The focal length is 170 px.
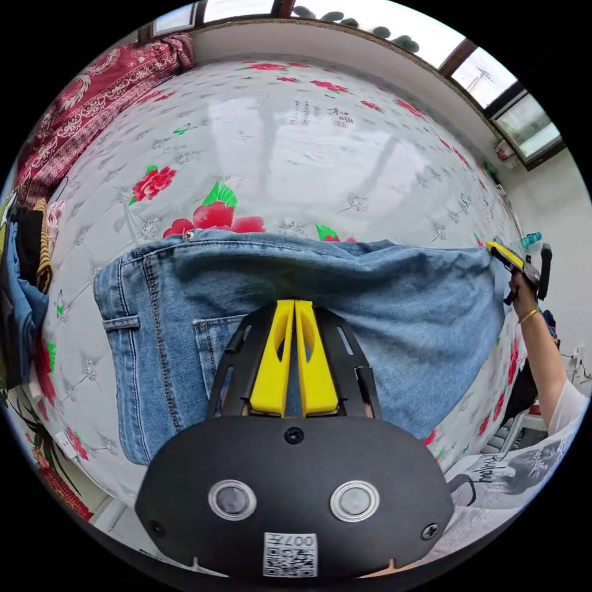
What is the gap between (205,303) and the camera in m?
0.132

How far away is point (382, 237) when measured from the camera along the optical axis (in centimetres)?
22.5

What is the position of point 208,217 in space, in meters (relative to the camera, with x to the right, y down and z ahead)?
(-0.112, -0.101, 0.185)

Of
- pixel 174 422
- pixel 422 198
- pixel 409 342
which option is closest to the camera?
pixel 174 422

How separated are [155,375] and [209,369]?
57 millimetres

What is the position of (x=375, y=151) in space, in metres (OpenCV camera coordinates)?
(0.165, -0.316, 0.266)

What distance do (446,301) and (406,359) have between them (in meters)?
0.127

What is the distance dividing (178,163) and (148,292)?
0.761 ft

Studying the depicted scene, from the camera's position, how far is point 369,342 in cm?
17.3

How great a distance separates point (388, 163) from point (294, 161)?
0.211 m

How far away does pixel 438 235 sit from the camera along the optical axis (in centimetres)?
25.8

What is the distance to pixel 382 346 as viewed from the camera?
0.175m

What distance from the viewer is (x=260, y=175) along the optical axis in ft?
0.678

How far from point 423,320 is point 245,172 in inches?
12.61

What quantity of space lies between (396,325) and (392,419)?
0.365ft

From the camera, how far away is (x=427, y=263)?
0.630ft

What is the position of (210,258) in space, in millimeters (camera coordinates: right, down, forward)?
(-72, -34, 129)

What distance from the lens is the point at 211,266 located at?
0.435ft

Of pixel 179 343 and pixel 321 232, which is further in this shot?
pixel 321 232

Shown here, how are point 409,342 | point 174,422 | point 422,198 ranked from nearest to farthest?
point 174,422
point 409,342
point 422,198

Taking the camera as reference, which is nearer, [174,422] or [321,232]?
[174,422]

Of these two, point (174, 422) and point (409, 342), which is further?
point (409, 342)

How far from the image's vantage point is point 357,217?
223mm
